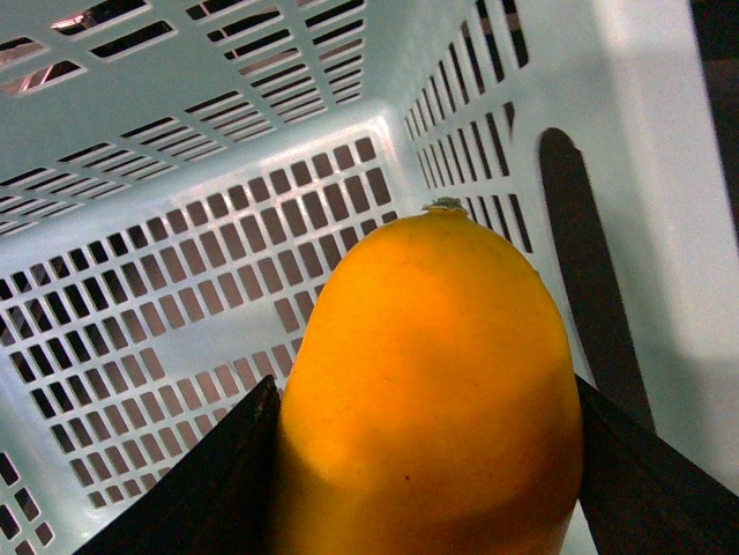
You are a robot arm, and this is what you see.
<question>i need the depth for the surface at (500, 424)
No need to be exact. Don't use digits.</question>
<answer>seven centimetres</answer>
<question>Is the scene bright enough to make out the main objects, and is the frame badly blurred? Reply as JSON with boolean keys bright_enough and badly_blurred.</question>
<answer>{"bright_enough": true, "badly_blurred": false}</answer>
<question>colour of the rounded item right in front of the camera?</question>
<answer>Orange</answer>
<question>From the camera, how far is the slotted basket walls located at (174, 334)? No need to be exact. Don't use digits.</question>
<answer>twenty-nine centimetres</answer>
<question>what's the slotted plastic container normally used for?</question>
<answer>It's normally used for holding or carrying things such as produce.</answer>
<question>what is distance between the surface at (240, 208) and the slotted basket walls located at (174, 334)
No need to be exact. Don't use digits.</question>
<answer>nine centimetres</answer>
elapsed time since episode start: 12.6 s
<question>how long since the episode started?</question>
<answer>It's been 12.6 s since the episode started.</answer>
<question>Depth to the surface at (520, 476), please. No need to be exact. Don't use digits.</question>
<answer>seven centimetres</answer>
